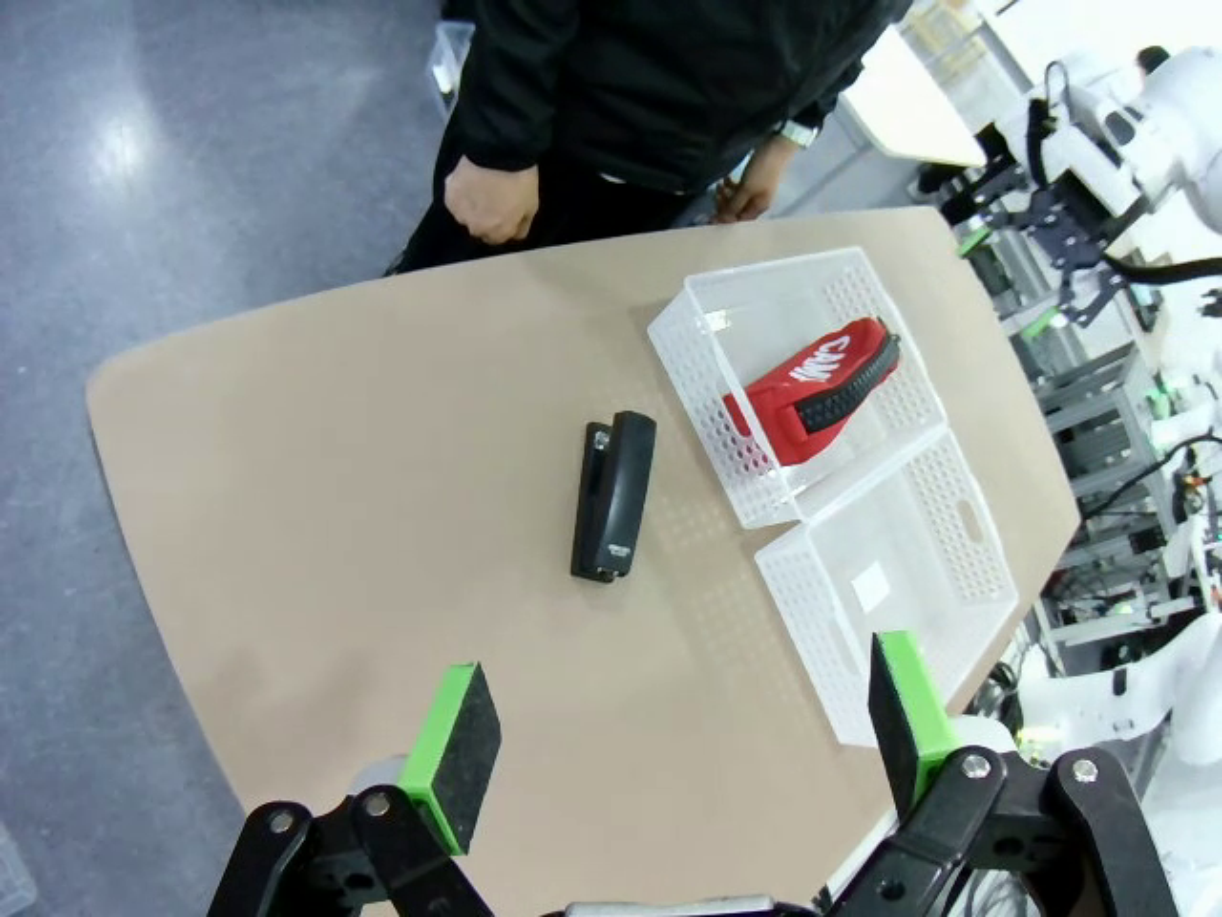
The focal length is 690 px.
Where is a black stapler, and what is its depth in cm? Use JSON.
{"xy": [617, 459], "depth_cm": 46.9}
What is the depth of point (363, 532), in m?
0.410
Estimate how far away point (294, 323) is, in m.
0.423
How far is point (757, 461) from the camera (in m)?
0.529
